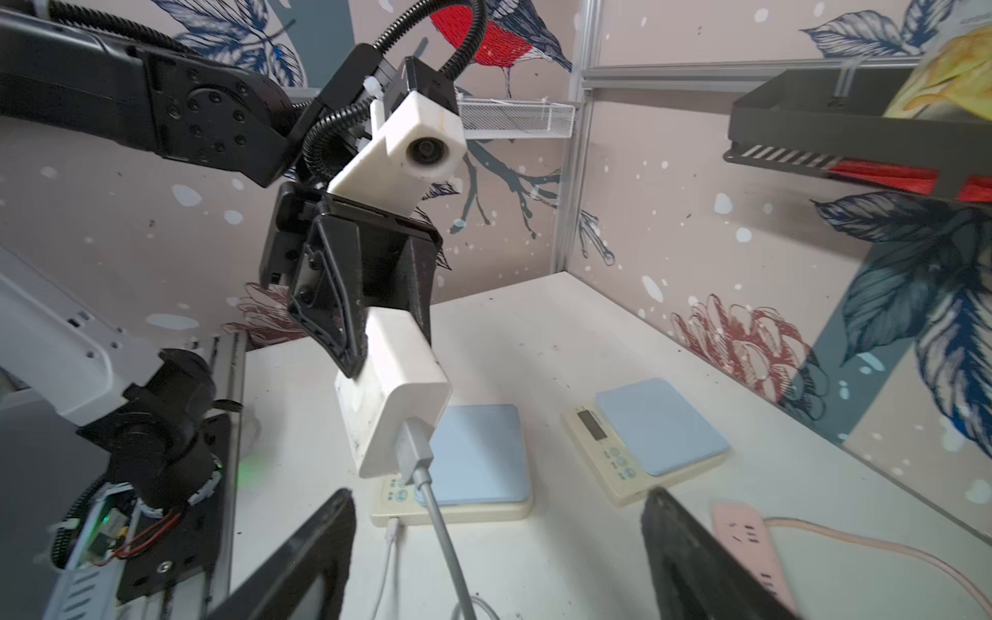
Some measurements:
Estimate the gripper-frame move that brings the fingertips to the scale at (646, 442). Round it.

Move 18 cm right, 25 cm down and 26 cm forward.

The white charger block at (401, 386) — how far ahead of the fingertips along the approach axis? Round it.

Around 5 cm forward.

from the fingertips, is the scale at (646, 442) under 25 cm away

no

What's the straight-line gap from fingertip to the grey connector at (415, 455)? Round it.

It's 6 cm.

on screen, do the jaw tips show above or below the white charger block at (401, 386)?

In the picture, the jaw tips are below the white charger block at (401, 386).

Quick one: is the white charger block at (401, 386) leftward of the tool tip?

yes

